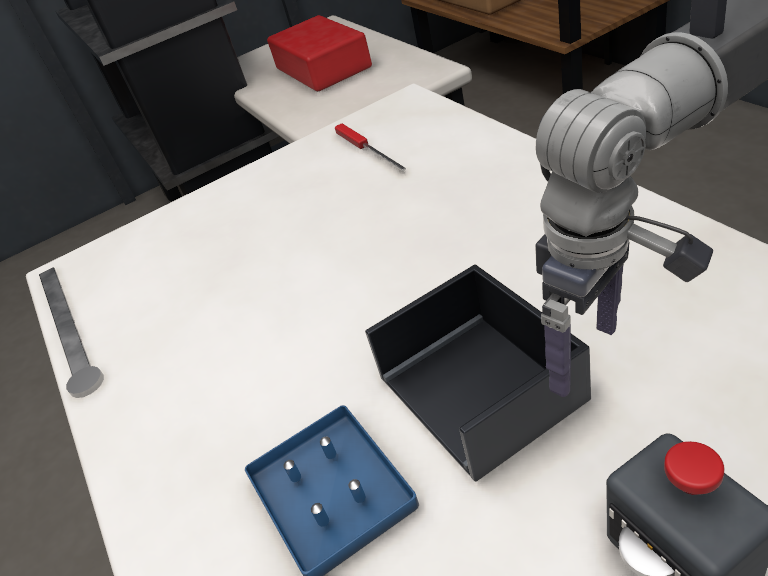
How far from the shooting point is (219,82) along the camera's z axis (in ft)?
8.13

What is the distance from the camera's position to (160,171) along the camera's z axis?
2.62 meters

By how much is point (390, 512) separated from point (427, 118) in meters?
1.07

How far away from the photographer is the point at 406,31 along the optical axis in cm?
392.5

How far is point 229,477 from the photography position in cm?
97.8

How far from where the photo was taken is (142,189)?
3548 millimetres

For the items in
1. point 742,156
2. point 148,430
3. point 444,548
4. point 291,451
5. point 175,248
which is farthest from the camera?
point 742,156

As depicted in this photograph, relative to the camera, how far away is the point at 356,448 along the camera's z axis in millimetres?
963

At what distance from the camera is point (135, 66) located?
7.551 ft

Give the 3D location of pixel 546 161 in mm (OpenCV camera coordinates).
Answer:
(120, -93, 494)

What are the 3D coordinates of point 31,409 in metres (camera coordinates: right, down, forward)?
(-1.300, 0.448, 2.473)

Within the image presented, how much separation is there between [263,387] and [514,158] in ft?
2.42

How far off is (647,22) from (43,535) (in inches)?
121.43

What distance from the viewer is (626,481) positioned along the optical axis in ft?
2.29

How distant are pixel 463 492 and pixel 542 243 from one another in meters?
0.43

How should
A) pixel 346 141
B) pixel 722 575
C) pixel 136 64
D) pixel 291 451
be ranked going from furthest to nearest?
pixel 136 64
pixel 346 141
pixel 291 451
pixel 722 575

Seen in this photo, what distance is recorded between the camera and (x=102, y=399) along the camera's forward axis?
3.814ft

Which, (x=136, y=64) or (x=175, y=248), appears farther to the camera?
(x=136, y=64)

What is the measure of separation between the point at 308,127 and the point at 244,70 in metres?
0.69

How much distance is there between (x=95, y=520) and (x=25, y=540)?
222 mm

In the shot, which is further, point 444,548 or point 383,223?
point 383,223

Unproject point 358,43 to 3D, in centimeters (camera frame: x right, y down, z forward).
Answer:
(-8.9, -85.1, 233.4)

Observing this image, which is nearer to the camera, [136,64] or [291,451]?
[291,451]
